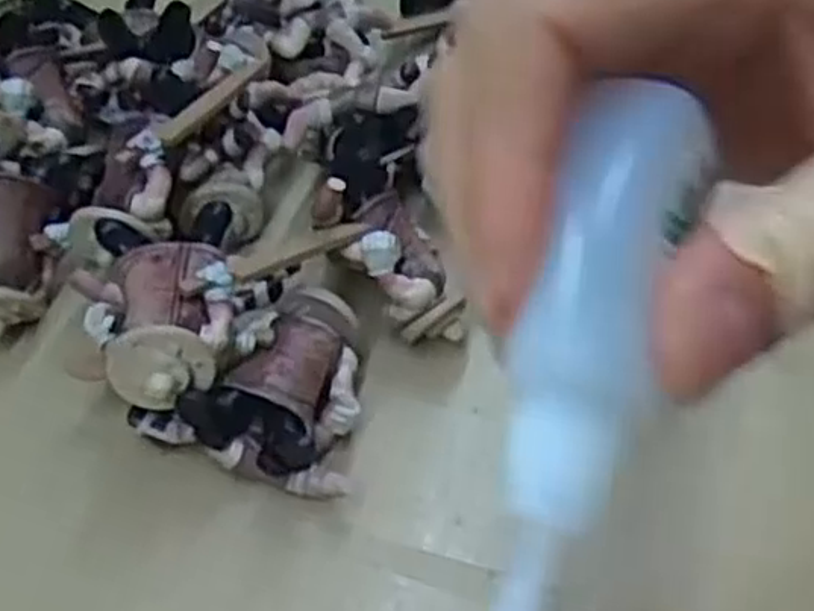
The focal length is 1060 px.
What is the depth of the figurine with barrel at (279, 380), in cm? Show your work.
Edges: (295, 287), (295, 495)
Real size ≈ 5.8 cm
Size in the image = 495 − 287 = 208 px
Depth = focal length × real size ÷ size in the image = 1060 × 5.8 ÷ 208 = 29.6 cm
